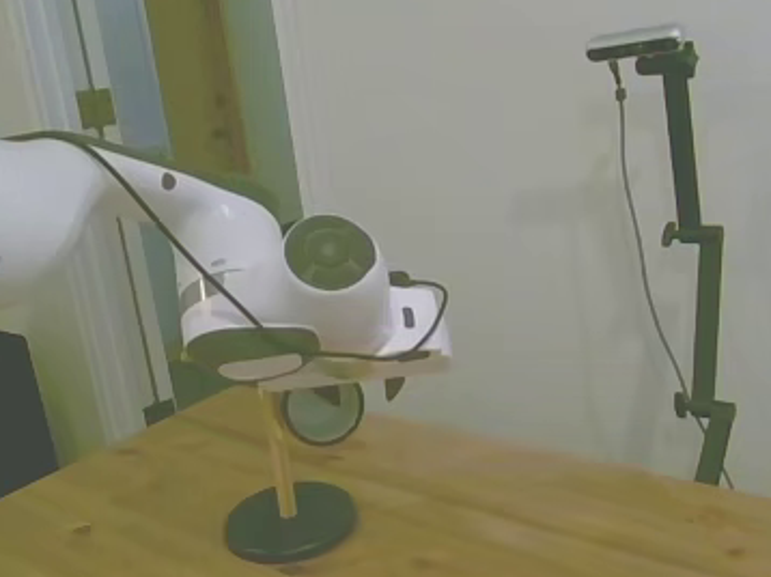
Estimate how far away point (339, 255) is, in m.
0.648
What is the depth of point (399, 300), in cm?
78.7
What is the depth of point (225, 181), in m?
0.719
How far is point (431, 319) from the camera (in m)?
0.785
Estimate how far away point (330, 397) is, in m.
0.921
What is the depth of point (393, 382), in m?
0.896
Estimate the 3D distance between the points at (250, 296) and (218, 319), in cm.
3.3
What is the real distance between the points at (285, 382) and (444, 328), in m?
0.170
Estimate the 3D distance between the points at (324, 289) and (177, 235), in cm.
15.9
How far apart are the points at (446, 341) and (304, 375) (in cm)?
14.6
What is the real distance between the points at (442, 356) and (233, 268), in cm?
23.2
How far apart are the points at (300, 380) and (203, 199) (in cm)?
23.1
